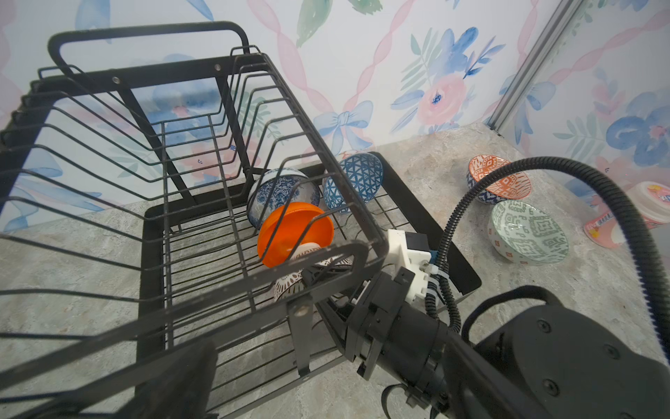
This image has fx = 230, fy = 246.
What is the distance that the fingertips are from the dish rack @ (162, 74), in inches? A rough figure will do.

12in

